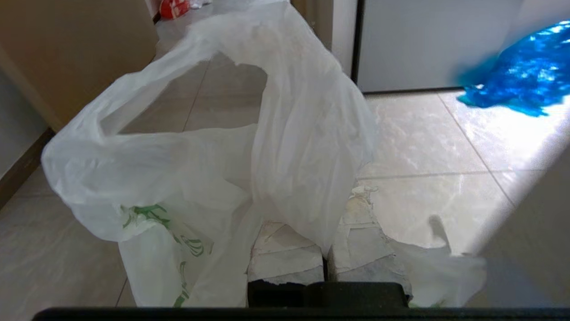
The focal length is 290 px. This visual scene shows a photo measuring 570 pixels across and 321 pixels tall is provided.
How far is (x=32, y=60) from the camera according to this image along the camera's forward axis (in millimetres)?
1043

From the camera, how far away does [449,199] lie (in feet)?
3.193

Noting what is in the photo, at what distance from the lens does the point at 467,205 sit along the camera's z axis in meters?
0.951

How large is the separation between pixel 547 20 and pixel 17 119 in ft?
7.544

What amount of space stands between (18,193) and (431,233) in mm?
1515

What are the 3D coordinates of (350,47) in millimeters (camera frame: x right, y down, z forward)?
(293, -509, 1313)

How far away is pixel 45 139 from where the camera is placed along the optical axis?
1268mm

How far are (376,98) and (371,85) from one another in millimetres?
68

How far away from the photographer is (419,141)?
1.182 meters

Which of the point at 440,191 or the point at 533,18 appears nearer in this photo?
the point at 440,191

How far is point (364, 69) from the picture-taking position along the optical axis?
1.339 metres

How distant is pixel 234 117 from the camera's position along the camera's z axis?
1.393 meters

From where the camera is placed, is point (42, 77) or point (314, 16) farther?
point (314, 16)

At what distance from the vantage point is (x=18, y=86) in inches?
40.20

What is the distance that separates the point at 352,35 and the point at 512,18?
659 mm

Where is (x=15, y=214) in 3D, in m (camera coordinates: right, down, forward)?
(-0.987, 0.197, 1.061)

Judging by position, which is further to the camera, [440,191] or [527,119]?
[527,119]
